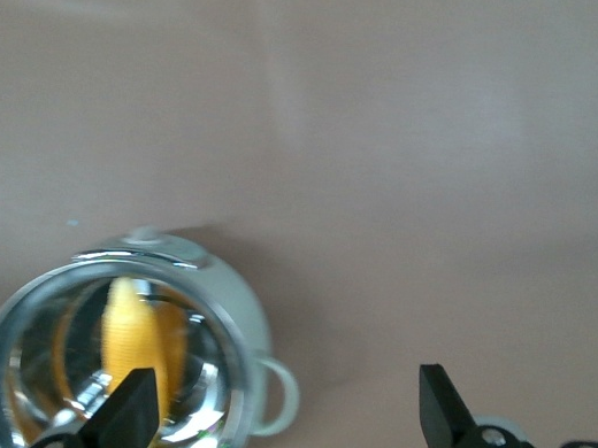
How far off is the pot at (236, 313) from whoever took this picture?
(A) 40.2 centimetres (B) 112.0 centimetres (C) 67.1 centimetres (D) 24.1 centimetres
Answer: A
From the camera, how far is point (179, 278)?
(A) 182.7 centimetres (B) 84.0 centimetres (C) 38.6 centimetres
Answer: C
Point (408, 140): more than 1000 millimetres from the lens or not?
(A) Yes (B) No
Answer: B
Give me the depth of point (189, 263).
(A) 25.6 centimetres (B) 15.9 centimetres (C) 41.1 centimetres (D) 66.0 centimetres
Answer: C
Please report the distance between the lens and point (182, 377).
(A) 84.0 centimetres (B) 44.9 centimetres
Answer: B
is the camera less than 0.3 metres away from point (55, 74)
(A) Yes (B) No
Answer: B
